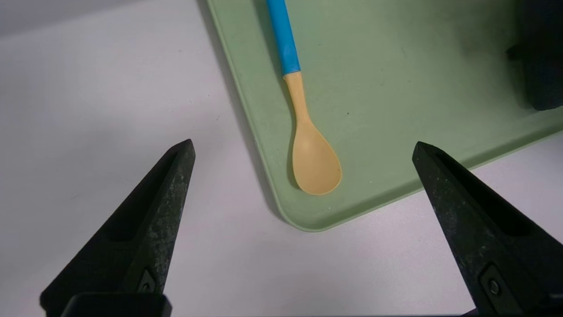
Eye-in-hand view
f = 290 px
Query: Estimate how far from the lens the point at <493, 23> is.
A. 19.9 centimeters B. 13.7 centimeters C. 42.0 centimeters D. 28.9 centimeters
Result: D. 28.9 centimeters
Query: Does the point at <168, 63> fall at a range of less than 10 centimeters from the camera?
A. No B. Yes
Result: A. No
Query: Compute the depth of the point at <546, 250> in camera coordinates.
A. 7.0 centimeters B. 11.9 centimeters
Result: A. 7.0 centimeters
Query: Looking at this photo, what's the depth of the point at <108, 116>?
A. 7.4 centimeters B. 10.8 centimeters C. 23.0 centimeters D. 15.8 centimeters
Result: C. 23.0 centimeters
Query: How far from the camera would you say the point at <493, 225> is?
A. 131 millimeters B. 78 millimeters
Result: B. 78 millimeters
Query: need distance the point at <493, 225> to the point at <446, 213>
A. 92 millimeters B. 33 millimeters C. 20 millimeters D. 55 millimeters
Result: C. 20 millimeters
